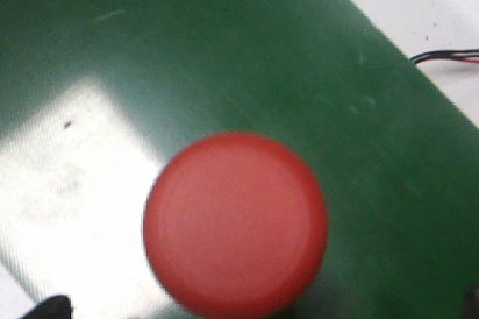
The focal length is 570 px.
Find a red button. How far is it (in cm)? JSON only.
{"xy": [235, 220], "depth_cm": 9.3}
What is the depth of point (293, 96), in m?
0.202
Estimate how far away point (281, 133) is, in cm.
19.8
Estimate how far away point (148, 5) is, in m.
0.207
